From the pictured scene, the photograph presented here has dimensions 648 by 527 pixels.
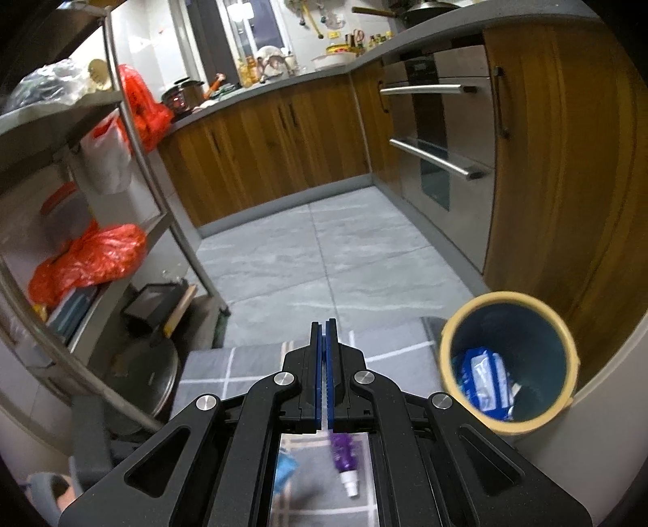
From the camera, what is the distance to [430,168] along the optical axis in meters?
0.73

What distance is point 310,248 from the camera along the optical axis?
1.14 metres

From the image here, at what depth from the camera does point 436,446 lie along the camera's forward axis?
53mm

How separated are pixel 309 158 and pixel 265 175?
279mm

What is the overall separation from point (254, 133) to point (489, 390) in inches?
58.58

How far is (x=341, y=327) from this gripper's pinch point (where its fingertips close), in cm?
64.0

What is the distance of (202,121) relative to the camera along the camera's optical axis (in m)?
1.11

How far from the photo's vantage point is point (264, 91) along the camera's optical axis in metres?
1.07

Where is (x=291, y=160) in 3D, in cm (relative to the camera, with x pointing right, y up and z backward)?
(-19.9, 62.6, -135.5)

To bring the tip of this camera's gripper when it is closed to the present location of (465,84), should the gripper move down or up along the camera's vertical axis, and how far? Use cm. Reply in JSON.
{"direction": "up", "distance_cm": 44.6}

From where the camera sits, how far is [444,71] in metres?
0.42

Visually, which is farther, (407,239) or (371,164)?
(371,164)

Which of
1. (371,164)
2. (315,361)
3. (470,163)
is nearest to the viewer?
(315,361)

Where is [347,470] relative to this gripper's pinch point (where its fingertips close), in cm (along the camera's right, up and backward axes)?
(2.8, -22.4, -11.2)

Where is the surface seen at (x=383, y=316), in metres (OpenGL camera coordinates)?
(0.179, -0.150, -0.743)

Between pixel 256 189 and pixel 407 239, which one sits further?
pixel 256 189

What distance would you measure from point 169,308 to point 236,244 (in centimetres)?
75.6

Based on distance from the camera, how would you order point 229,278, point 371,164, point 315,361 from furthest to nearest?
1. point 371,164
2. point 229,278
3. point 315,361

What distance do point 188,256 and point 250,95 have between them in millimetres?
963

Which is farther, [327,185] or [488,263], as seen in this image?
[327,185]

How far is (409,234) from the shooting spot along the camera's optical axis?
1036mm

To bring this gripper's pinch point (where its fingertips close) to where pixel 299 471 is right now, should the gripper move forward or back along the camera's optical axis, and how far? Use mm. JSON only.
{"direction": "forward", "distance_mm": 138}

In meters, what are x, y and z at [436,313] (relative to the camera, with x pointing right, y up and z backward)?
(0.337, -0.139, -0.697)

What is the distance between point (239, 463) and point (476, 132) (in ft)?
2.10

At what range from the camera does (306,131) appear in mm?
1263

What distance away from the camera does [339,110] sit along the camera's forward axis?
1.21 meters

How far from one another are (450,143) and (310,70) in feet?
4.92
